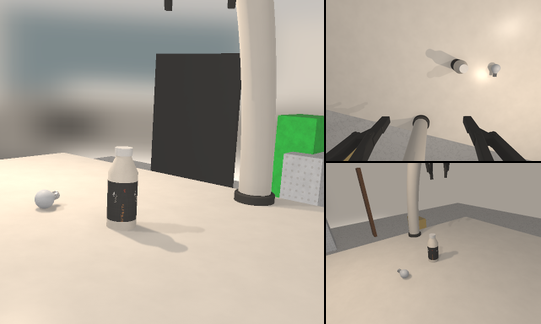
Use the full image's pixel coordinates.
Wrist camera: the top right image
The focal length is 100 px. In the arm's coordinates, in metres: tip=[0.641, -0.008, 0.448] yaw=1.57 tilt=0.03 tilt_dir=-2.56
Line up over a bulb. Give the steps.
Bulb: at (495, 69)
Where the gripper would land: (433, 71)
Offset right in the image ≈ 0.273 m
Offset up in the image ≈ 0.012 m
Image right, in the arm's axes = (cos(yaw), sin(yaw)) = (cos(1.57), sin(1.57)) = (0.001, 1.000)
Image up, in the arm's axes = (-sin(yaw), cos(yaw)) = (-1.000, 0.001)
Move = offset right × image right + offset up × image up = 0.273 × (0.001, 1.000) + 0.012 × (-1.000, 0.001) = (-0.012, 0.273) m
New position = tip + move = (0.641, -0.008) + (-0.012, 0.273) = (0.629, 0.265) m
Distance to move = √((-0.012)² + 0.273²) = 0.273 m
Lined up already (within 0.02 m)? 0.273 ≥ 0.02, so no
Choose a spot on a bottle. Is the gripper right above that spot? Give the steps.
Bottle: at (459, 66)
Where the gripper would land: (433, 71)
Offset right in the image ≈ 0.094 m
Offset up in the image ≈ 0.040 m
Image right, in the arm's axes = (cos(yaw), sin(yaw)) = (cos(1.57), sin(1.57)) = (0.001, 1.000)
Image up, in the arm's axes = (-sin(yaw), cos(yaw)) = (-1.000, 0.001)
Move = offset right × image right + offset up × image up = 0.094 × (0.001, 1.000) + 0.040 × (-1.000, 0.001) = (-0.040, 0.094) m
New position = tip + move = (0.641, -0.008) + (-0.040, 0.094) = (0.601, 0.086) m
Distance to move = √((-0.040)² + 0.094²) = 0.102 m
Lined up (within 0.02 m)? 0.102 ≥ 0.02, so no
